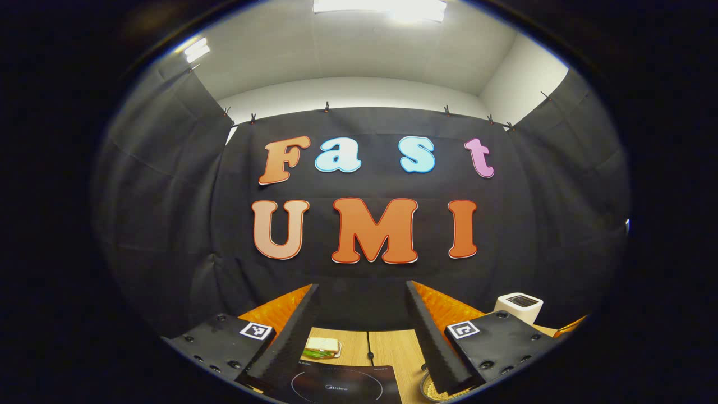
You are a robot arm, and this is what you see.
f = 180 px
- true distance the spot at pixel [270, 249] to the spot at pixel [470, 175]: 42.2in
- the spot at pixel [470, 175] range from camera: 30.2in
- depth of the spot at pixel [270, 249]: 29.8in
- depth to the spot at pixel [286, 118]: 40.4in
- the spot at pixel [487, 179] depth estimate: 29.5in
